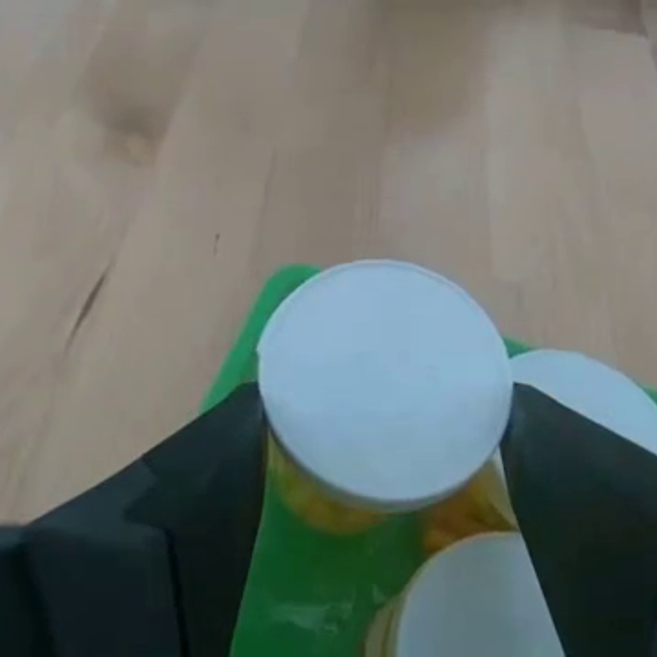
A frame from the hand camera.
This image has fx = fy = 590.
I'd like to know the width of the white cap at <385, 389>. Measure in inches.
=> It's about 1.8 inches across.
